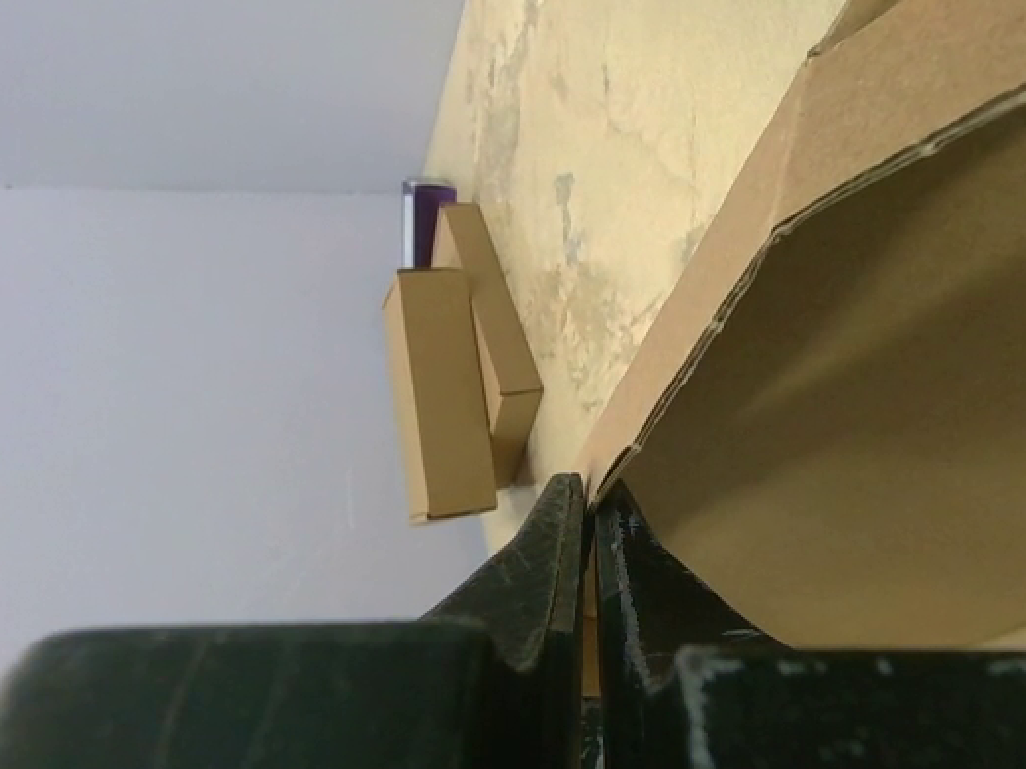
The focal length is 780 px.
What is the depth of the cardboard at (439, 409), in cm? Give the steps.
Actual span ~ 17.8 cm
Edges: (421, 270), (454, 515)
Apparent span = sqrt((454 - 421)**2 + (515 - 270)**2) = 247 px
Depth = focal length * actual span / apparent span = 780 * 17.8 / 247 = 56.2 cm
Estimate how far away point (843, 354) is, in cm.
13.1
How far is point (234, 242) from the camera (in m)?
0.79
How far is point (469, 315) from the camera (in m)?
0.57
